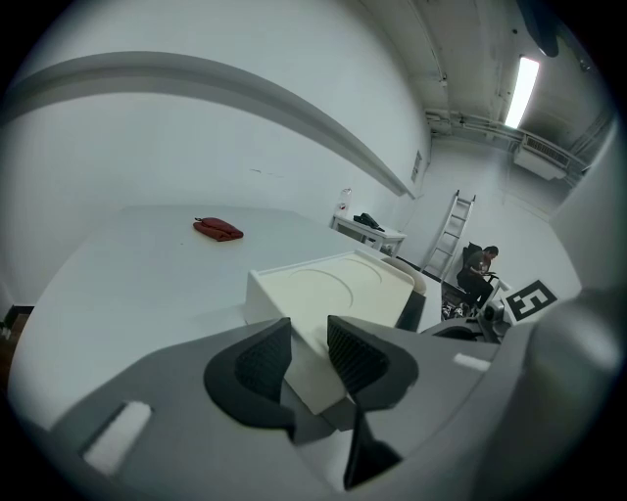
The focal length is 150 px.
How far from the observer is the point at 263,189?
0.918 m

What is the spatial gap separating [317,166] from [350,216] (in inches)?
29.04

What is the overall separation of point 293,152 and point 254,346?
1.129m

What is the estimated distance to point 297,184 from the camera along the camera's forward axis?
41.96 inches

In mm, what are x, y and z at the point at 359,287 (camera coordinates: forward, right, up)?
(197, 65, -53)

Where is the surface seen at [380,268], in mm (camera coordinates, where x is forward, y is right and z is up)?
(270, 132, -37)

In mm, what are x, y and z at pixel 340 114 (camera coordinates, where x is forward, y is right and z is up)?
(829, 199, 964)

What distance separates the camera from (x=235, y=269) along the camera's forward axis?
0.920 feet

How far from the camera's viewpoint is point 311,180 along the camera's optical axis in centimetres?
112.5

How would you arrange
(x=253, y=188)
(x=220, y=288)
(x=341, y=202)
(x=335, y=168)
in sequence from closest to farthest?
1. (x=220, y=288)
2. (x=253, y=188)
3. (x=335, y=168)
4. (x=341, y=202)

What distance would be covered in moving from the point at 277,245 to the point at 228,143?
707mm

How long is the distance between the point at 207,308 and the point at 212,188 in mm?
803

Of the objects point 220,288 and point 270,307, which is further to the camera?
point 220,288

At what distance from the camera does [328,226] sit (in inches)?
59.81

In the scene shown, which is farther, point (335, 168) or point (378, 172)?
point (378, 172)

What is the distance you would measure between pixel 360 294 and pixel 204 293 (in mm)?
236

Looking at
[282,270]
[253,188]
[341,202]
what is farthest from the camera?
[341,202]

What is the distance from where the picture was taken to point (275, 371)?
0.081m

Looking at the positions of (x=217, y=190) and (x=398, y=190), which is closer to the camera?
(x=217, y=190)

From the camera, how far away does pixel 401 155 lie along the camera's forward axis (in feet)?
5.203

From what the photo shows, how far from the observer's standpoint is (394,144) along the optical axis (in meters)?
1.393

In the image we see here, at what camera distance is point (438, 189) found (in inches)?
94.59

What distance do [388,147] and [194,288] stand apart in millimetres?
1952
